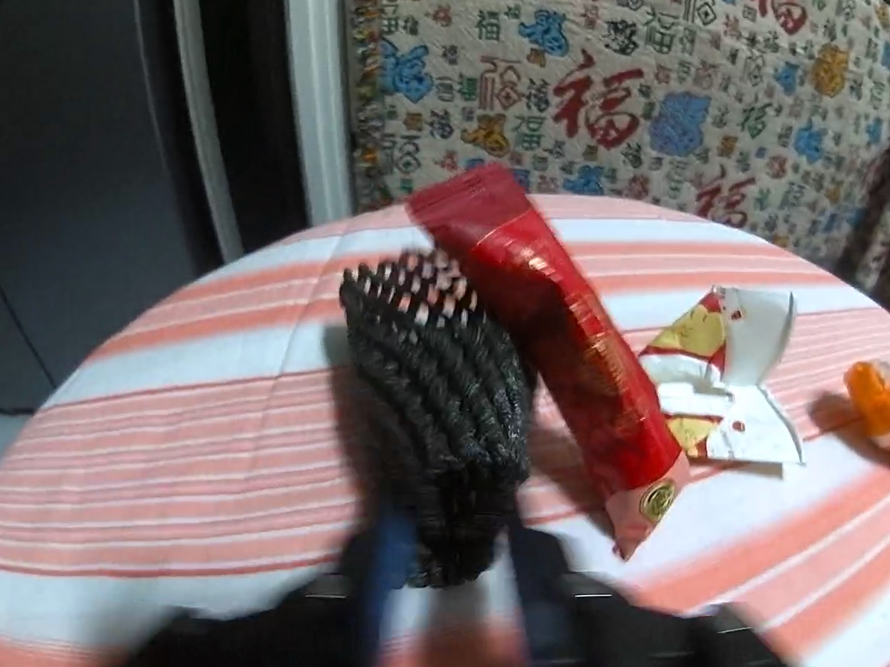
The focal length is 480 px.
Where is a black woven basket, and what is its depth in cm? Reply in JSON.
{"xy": [438, 397], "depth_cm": 11.9}
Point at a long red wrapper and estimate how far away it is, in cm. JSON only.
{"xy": [553, 343], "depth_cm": 13.1}
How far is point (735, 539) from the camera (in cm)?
14.0
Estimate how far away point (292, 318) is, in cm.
21.1
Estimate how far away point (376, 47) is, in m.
0.442
